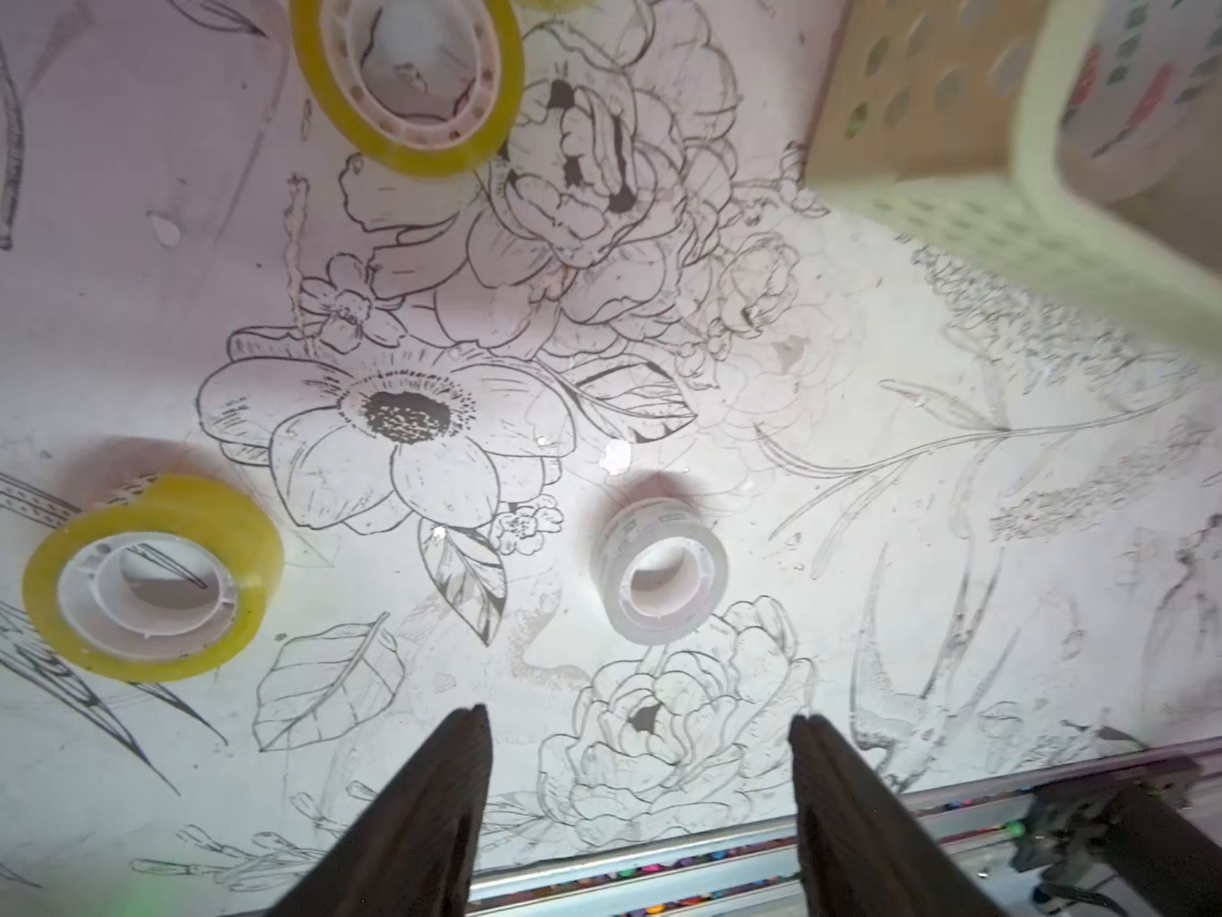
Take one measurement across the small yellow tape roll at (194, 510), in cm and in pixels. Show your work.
Physical span ≈ 4.7 cm
Edges: (120, 504), (200, 673)
Span in pixels = √((200 - 120)² + (673 - 504)²) = 187 px
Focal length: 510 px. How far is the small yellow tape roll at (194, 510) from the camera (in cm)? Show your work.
Depth = focal length · physical span / span in pixels = 510 · 4.7 / 187 = 12.8 cm
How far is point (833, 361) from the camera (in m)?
0.19
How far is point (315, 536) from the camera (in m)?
0.16
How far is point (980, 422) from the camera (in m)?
0.23
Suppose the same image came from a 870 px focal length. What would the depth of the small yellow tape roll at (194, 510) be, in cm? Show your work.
Depth = focal length · physical span / span in pixels = 870 · 4.7 / 187 = 21.9 cm
